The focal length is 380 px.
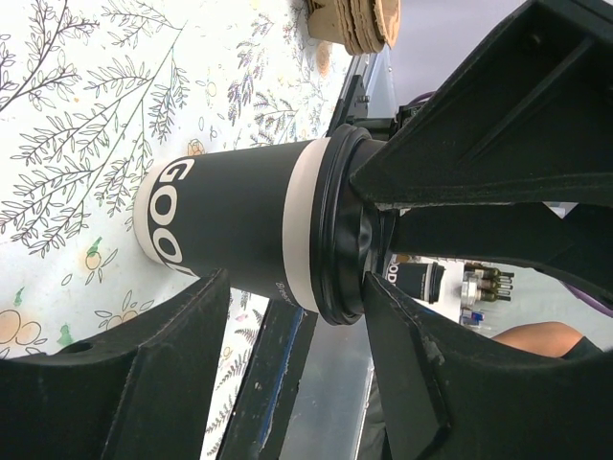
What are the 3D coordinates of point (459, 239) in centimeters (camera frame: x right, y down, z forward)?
(8.3, 0.3, 19.5)

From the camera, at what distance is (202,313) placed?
0.11m

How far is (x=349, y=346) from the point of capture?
622 millimetres

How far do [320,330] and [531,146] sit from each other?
0.40m

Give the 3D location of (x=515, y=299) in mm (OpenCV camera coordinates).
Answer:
(1462, 445, 2512)

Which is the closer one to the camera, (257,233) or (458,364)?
(458,364)

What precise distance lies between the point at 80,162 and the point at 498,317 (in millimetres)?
2765

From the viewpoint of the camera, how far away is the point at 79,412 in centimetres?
5.3

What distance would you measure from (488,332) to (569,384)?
2.70 meters

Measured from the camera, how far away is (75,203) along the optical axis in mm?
165

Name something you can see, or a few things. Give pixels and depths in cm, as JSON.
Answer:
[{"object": "flowered tablecloth", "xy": [78, 115], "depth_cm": 16.2}, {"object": "black coffee cup", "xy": [240, 225], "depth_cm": 15.2}, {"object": "black lid", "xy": [340, 231], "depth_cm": 13.6}]

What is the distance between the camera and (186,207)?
0.17 m

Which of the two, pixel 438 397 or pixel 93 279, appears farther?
pixel 93 279

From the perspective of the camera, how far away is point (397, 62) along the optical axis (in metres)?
0.70

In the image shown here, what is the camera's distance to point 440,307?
2236 millimetres

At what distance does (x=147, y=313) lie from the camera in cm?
9.6

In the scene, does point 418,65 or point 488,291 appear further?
point 488,291

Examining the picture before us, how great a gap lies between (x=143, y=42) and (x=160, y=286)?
0.428 ft
